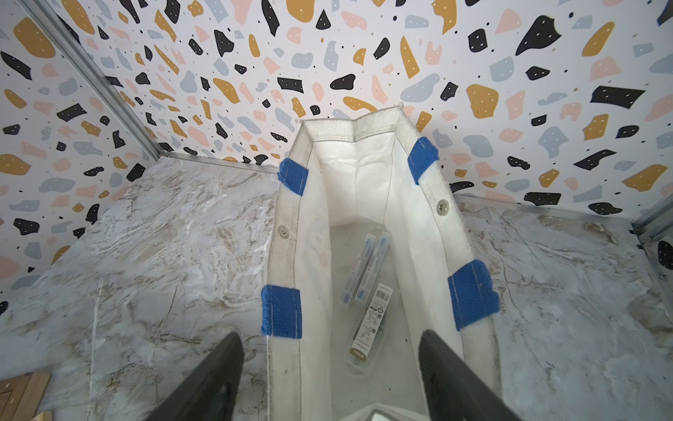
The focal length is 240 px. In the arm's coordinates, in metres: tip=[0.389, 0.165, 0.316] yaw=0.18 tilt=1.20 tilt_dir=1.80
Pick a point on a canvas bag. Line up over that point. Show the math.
Canvas bag: at (358, 168)
Spot straight below the gripper: (358, 407)
Error right in the image ≈ 0.022 m
Error up in the image ≈ 0.251 m
Image right, in the arm's axes = (cos(yaw), sin(yaw)) = (cos(0.18), sin(0.18)) = (0.984, 0.179)
Image up, in the arm's axes = (-sin(yaw), cos(yaw)) = (-0.179, 0.984)
Move = error right * image right + error up * image up = 0.022 * (0.984, 0.179) + 0.251 * (-0.179, 0.984) = (-0.023, 0.251) m
New position = tip + move = (0.389, 0.165) + (-0.023, 0.251) = (0.366, 0.416) m
Distance to move = sqrt((-0.023)^2 + 0.251^2) = 0.252 m
Lined up before moving (within 0.02 m)? 0.252 >= 0.02, so no
